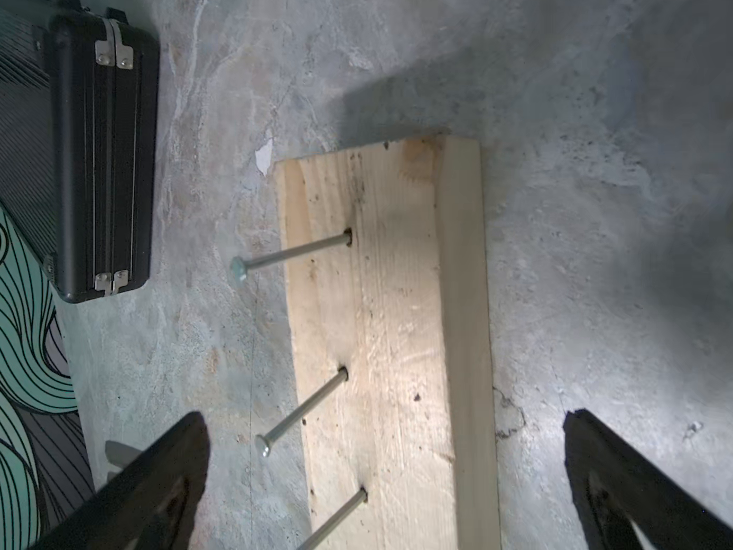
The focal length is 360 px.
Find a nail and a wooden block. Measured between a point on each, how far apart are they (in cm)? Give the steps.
Nail: at (308, 406), depth ≈ 14.7 cm
Wooden block: at (386, 300), depth ≈ 12.8 cm
Gap in the image plane ≈ 5.4 cm
Depth gap = 14.7 - 12.8 = 1.9 cm
Distance = sqrt(gap in the image plane^2 + depth gap^2) = sqrt(5.4^2 + 1.9^2) = 5.7 cm
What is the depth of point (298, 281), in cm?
15.3
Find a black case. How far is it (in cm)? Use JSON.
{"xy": [62, 66], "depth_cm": 23.7}
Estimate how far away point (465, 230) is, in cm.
13.1
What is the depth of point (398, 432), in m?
0.132
